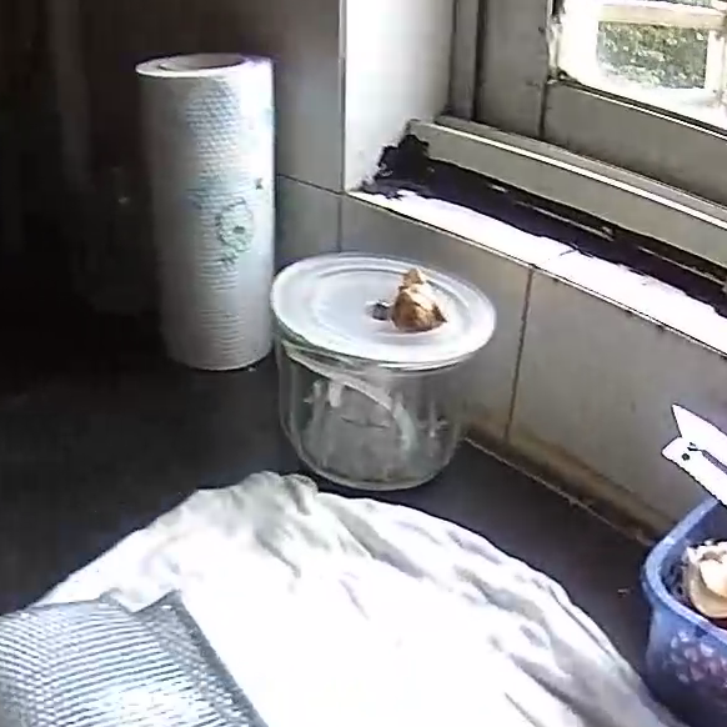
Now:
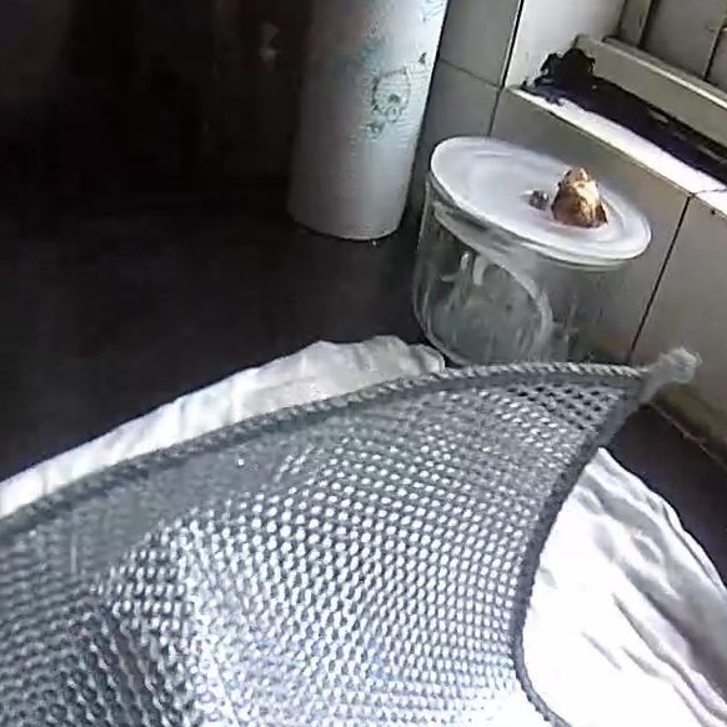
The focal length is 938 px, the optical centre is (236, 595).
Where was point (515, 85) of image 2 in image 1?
[354, 187]
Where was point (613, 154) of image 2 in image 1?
[454, 239]
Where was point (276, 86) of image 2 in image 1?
[135, 231]
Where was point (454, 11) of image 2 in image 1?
[283, 127]
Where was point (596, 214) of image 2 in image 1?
[433, 316]
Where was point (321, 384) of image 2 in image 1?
[205, 535]
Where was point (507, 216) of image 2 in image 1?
[350, 337]
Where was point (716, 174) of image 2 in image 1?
[559, 235]
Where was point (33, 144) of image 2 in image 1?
out of view
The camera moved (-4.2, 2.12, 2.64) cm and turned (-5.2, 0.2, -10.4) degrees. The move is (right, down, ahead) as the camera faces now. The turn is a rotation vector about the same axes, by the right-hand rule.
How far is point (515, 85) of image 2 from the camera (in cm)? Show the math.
Same point in image 1: (354, 187)
Lens distortion: too large to triangulate
Estimated depth: about 42.9 cm
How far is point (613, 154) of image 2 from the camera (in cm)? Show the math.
Same point in image 1: (454, 239)
Lens distortion: too large to triangulate
Estimated depth: about 38.7 cm
